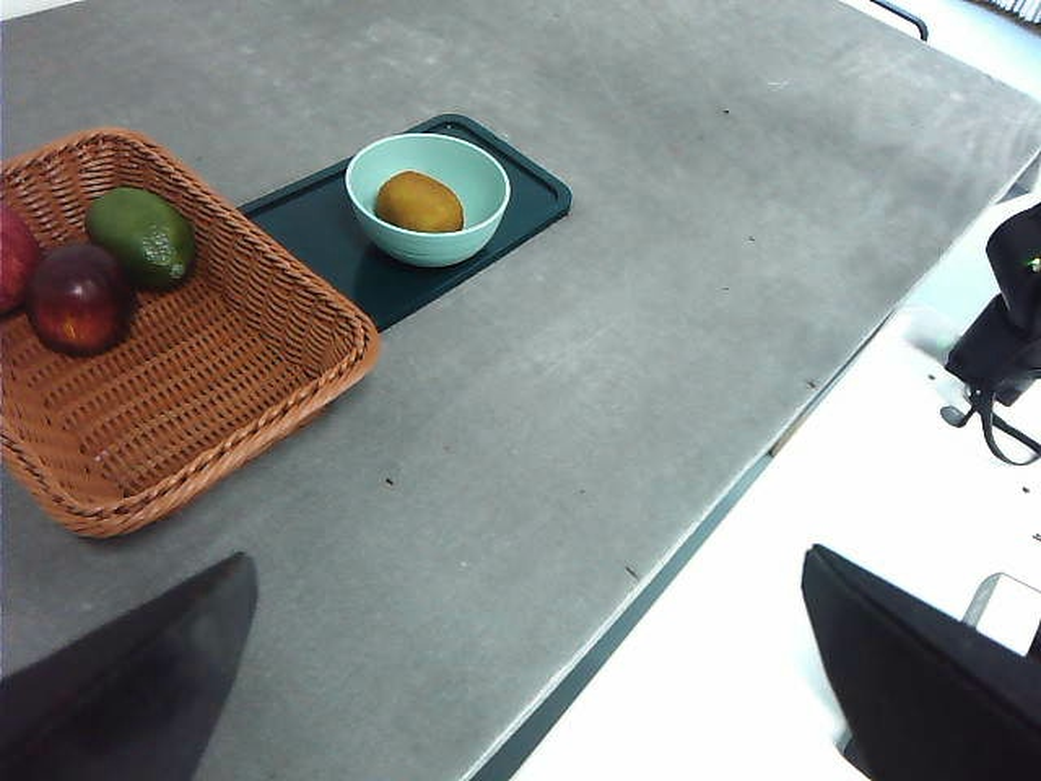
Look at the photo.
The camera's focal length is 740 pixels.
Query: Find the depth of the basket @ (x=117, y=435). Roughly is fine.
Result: Along the camera's viewing axis, the basket @ (x=117, y=435) is 17 inches out.
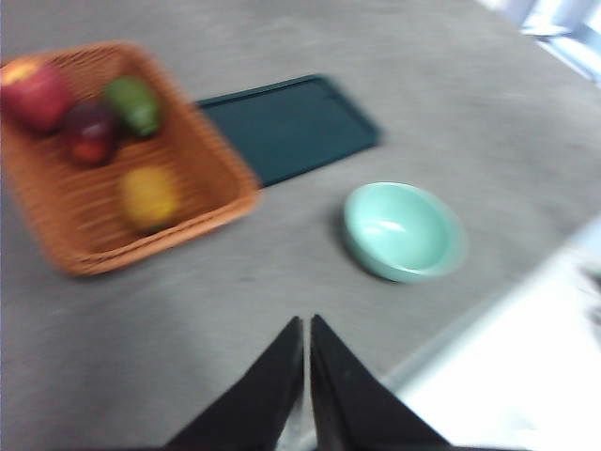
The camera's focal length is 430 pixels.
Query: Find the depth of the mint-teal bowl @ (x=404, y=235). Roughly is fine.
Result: Along the camera's viewing axis, the mint-teal bowl @ (x=404, y=235) is 20 inches out.
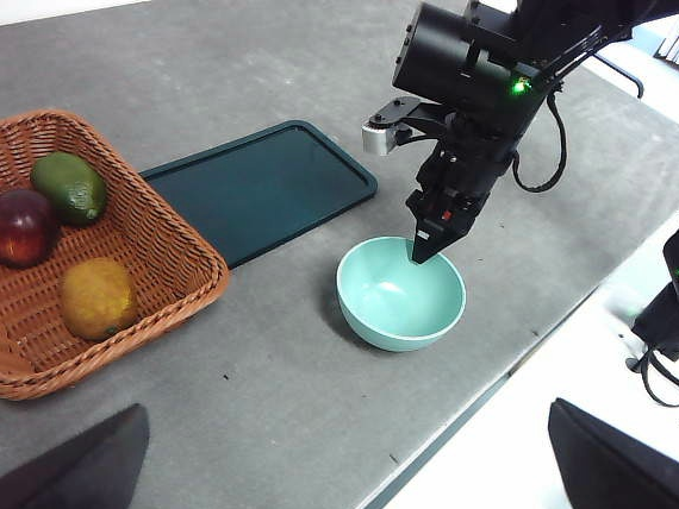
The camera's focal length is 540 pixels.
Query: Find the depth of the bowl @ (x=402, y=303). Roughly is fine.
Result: Along the camera's viewing axis, the bowl @ (x=402, y=303) is 21 inches out.
